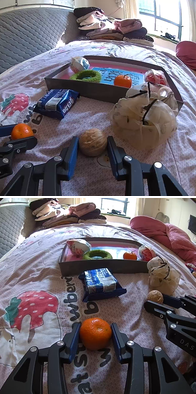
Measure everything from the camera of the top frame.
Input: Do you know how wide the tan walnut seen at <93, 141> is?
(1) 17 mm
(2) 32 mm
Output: 2
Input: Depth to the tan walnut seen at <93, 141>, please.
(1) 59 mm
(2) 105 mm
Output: 2
